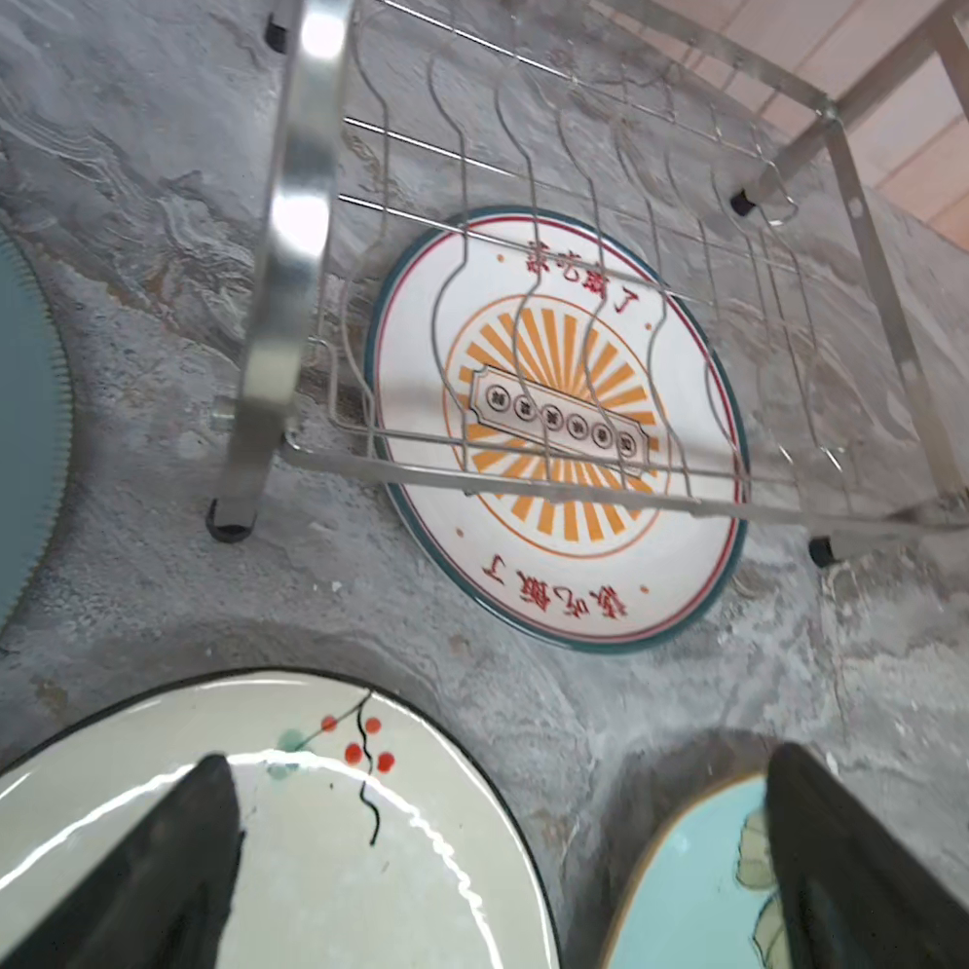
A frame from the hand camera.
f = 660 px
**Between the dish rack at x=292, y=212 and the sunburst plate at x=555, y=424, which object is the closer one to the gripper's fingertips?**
The dish rack.

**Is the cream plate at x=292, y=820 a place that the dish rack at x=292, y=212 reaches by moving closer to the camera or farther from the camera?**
Farther.

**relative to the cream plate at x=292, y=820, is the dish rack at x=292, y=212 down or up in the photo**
Up.

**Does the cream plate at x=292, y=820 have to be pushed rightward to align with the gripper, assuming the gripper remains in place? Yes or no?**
Yes.

